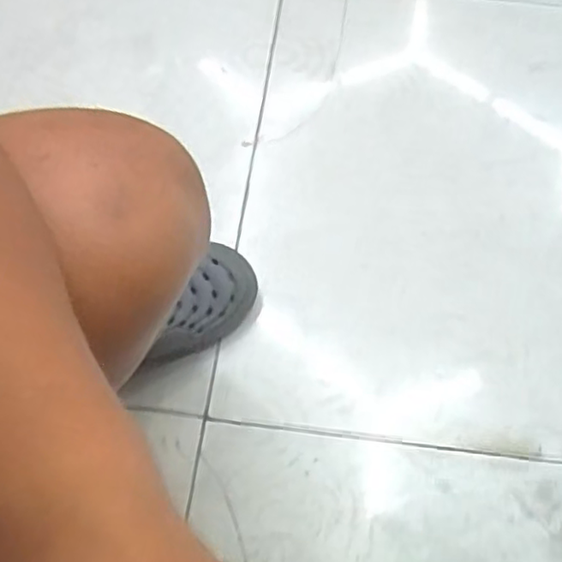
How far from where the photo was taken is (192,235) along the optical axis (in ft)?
0.960

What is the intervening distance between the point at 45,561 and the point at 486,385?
59.1 centimetres

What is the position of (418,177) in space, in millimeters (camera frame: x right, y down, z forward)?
(164, -125, 728)

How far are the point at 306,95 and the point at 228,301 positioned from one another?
0.953 ft

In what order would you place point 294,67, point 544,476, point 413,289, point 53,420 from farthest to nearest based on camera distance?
point 294,67 → point 413,289 → point 544,476 → point 53,420

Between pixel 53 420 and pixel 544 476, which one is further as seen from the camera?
pixel 544 476

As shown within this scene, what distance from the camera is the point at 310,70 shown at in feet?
2.557

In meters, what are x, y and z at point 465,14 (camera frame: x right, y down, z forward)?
(0.241, -0.348, 0.770)

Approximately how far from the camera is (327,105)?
0.774 meters

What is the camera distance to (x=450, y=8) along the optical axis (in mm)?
767

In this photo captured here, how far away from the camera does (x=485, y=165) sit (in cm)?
72.7

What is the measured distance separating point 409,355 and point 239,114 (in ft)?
1.237

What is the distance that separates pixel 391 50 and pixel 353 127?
0.116 meters

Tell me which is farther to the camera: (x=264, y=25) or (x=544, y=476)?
(x=264, y=25)

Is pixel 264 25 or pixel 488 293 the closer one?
pixel 488 293

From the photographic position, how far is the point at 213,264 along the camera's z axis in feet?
2.177

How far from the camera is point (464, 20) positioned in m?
0.770

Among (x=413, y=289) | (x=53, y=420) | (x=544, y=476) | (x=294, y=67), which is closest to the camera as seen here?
(x=53, y=420)

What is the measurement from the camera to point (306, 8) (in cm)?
80.0

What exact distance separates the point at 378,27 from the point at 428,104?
12.3cm

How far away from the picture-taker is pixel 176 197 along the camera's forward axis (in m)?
0.288

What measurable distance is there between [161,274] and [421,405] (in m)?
0.468

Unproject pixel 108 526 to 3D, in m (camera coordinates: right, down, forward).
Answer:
(-0.036, 0.050, 0.142)
